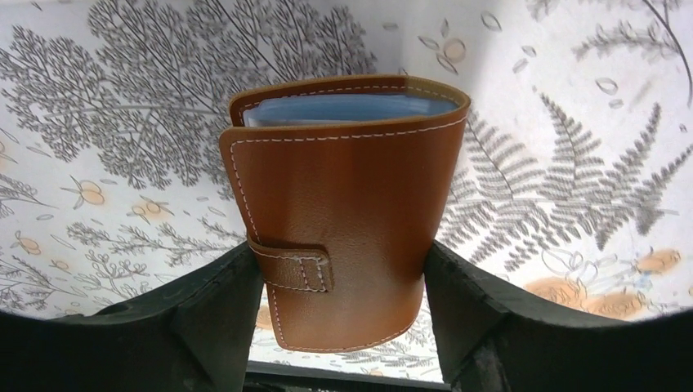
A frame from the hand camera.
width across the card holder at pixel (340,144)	68mm
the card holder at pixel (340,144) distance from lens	97mm
